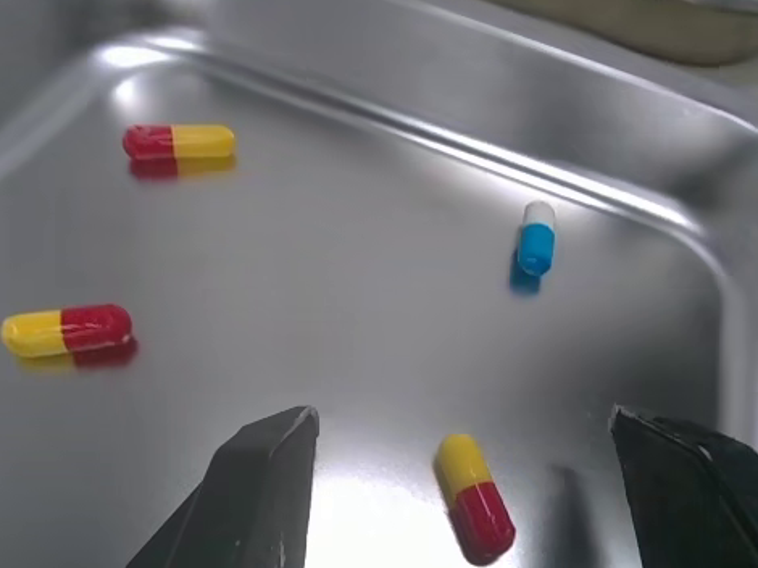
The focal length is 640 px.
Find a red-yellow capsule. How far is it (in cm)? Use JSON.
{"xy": [476, 504], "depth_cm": 10.1}
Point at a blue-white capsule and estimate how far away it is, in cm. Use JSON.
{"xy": [541, 220], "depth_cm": 14.0}
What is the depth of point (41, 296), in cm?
11.8
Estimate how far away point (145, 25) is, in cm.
15.7
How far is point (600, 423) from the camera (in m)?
0.119
